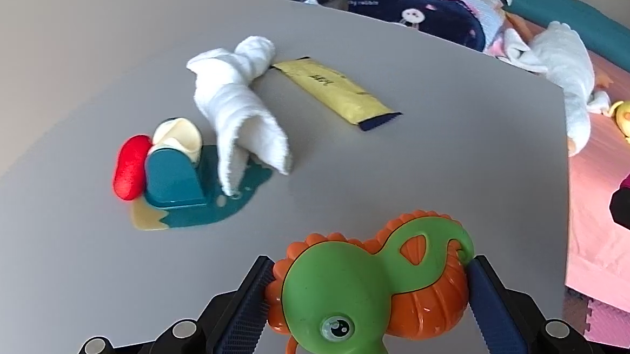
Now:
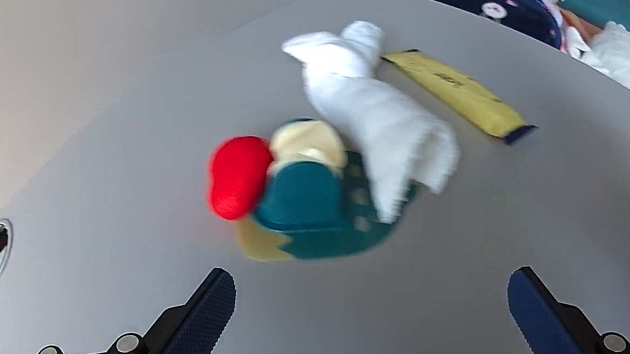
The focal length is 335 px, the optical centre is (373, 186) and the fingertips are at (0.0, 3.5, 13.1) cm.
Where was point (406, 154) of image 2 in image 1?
[231, 137]
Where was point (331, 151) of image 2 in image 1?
[189, 141]
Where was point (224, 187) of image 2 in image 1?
[121, 174]
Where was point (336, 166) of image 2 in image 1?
[191, 152]
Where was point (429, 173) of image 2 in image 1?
[271, 156]
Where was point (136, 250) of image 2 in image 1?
[65, 229]
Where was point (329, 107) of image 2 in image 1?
[207, 109]
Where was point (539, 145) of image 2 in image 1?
[406, 131]
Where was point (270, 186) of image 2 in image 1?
[146, 171]
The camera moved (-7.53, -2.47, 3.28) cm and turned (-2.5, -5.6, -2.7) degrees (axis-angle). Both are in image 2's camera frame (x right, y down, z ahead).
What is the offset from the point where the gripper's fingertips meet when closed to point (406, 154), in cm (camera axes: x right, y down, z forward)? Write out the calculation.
In image 1: (231, 137)
Lens distortion: too large to triangulate
Estimated depth ≈ 14.5 cm
Right of the camera = (x - centre x) * depth / focal length = (406 - 373) * 14.5 / 335 = 1.4 cm
Down from the camera = (y - centre y) * depth / focal length = (154 - 186) * 14.5 / 335 = -1.4 cm
Offset = (right, down, depth) - fingertips = (1.4, -1.4, 14.5) - (0.0, 3.5, 13.1) = (1.4, -4.9, 1.4) cm
Between the fingers? no
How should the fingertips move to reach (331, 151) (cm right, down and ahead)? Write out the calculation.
In image 1: (189, 141)
Lens distortion: too large to triangulate
Estimated depth ≈ 16.0 cm
Right of the camera = (x - centre x) * depth / focal length = (331 - 373) * 16.0 / 335 = -2.0 cm
Down from the camera = (y - centre y) * depth / focal length = (151 - 186) * 16.0 / 335 = -1.7 cm
Offset = (right, down, depth) - fingertips = (-2.0, -1.7, 16.0) - (0.0, 3.5, 13.1) = (-2.0, -5.2, 2.9) cm
Between the fingers? no
